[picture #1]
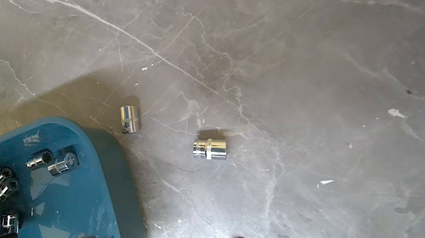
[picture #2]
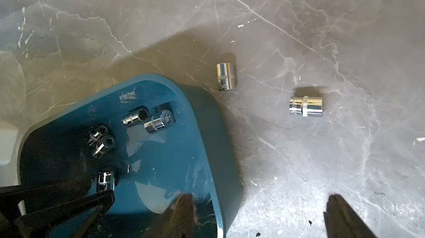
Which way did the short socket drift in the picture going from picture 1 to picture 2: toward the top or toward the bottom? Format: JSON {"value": "toward the top"}
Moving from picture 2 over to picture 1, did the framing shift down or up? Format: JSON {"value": "up"}
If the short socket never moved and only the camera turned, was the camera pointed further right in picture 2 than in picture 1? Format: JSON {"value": "no"}
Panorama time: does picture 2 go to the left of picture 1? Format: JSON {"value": "yes"}
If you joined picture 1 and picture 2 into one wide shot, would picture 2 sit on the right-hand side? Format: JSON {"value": "no"}
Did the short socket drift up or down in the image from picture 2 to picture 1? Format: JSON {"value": "down"}
